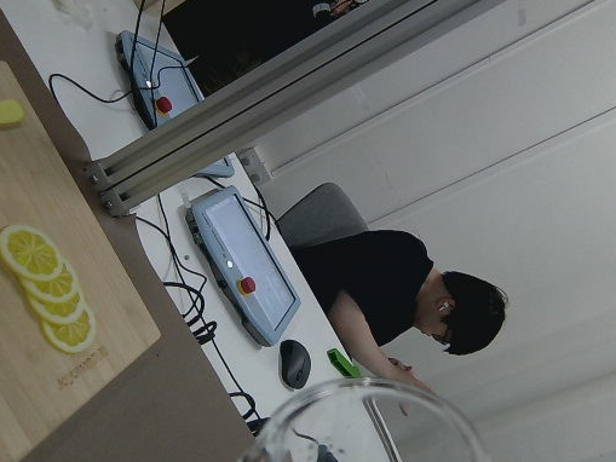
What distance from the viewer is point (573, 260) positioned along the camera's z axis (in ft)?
8.010

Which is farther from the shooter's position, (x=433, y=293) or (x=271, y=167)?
(x=271, y=167)

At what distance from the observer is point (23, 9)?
844mm

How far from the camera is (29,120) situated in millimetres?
564

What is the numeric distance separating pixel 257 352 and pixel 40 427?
1.959ft

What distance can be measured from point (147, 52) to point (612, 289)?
2.216 metres

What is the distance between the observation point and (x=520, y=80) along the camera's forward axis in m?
2.283

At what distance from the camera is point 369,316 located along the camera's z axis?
1.604 meters

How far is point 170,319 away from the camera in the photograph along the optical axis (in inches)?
25.72

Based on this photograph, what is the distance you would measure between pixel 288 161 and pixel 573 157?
1.224 metres

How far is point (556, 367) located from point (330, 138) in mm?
1364

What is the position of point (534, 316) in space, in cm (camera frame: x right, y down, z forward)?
(103.0, 38.8, 254.0)

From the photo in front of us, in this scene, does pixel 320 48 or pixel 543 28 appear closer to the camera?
pixel 320 48

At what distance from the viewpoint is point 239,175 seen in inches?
50.32

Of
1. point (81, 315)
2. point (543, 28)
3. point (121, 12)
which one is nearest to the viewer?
point (81, 315)

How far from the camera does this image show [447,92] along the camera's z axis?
2.351 meters

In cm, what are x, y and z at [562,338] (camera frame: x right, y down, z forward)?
(115.4, 48.6, 253.3)

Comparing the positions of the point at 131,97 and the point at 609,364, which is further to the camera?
the point at 609,364

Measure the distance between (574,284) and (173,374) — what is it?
227.5 centimetres

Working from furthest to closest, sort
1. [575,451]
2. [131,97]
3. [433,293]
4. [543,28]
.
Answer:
[543,28]
[575,451]
[433,293]
[131,97]

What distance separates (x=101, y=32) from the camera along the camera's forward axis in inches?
40.15

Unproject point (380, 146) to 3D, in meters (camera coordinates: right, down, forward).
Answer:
(0.322, -0.373, 2.472)

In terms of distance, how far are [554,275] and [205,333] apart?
2110 millimetres
